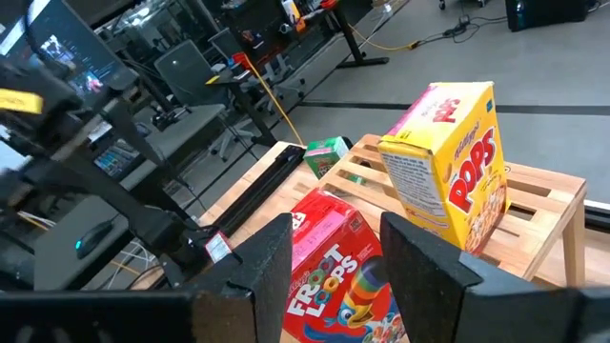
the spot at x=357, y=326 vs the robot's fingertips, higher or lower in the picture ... lower
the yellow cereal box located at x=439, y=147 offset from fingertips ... right 62 millimetres, then up 7 millimetres, then forward 72 millimetres
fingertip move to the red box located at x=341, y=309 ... right 8 millimetres, then down 86 millimetres, then forward 47 millimetres
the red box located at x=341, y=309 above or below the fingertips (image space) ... below
